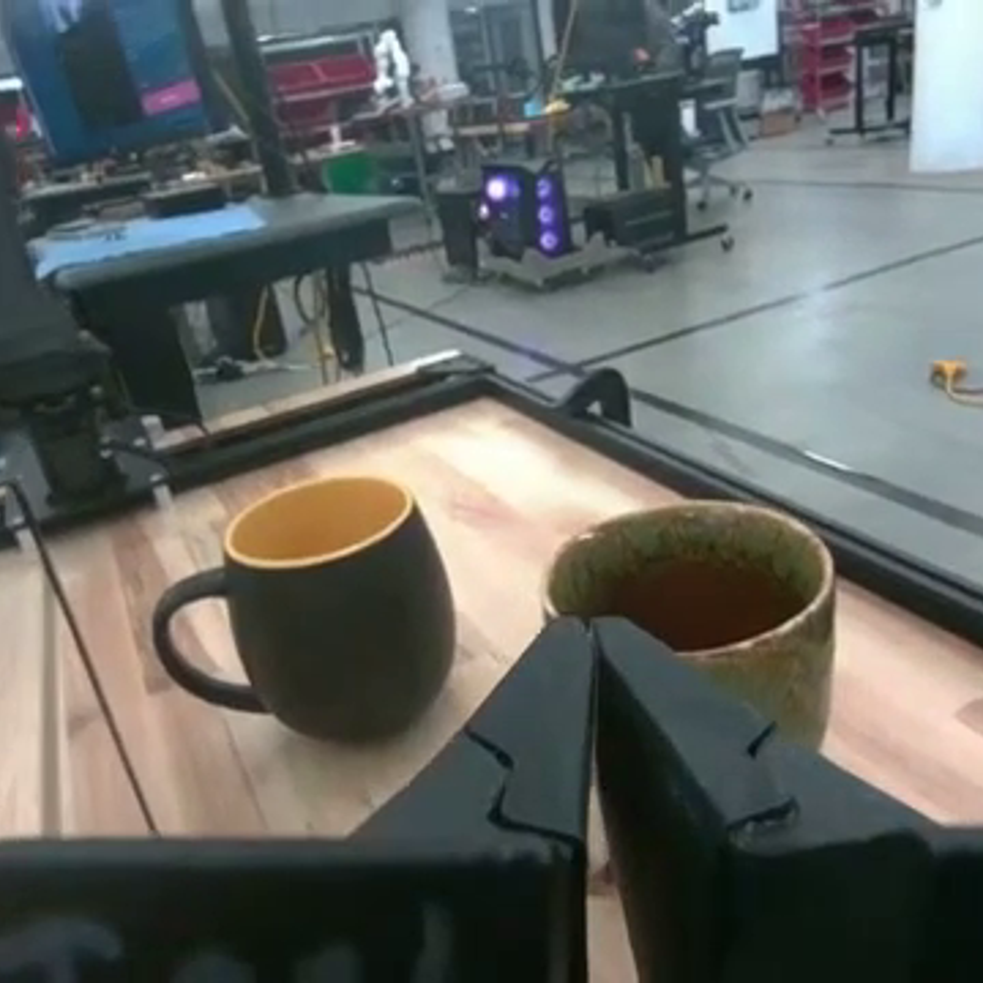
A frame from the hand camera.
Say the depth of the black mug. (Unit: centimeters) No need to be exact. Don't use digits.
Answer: thirty-seven centimetres
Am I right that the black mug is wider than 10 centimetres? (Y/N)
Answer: Y
